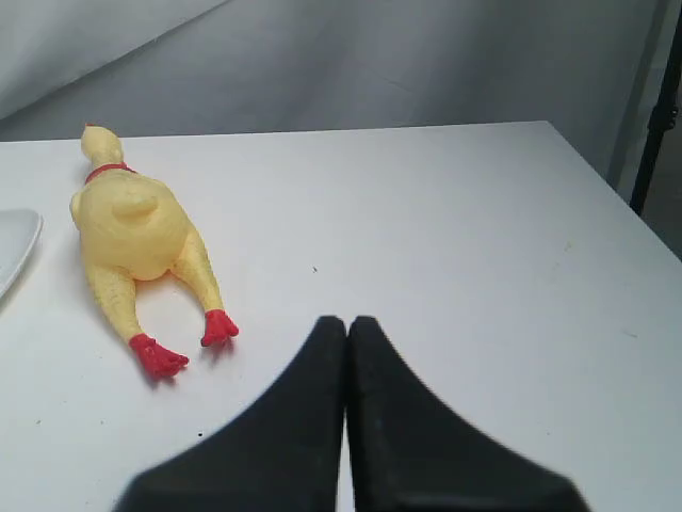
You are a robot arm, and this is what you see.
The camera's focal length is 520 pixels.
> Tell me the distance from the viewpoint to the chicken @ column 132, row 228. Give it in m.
0.382 m
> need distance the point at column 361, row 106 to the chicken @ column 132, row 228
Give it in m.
0.588 m
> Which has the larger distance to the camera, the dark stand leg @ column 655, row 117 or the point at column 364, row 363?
The dark stand leg @ column 655, row 117
